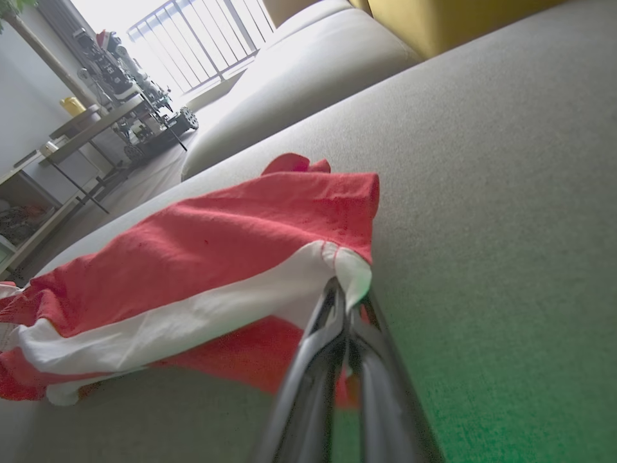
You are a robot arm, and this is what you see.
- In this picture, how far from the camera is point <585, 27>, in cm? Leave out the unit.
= 25.4
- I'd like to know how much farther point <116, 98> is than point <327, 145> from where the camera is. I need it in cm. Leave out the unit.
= 249.6
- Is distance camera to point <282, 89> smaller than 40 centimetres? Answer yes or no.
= No
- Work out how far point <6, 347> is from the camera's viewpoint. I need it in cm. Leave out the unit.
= 22.5
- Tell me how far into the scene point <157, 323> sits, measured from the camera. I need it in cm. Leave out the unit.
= 15.7
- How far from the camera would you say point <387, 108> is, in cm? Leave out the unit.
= 30.2
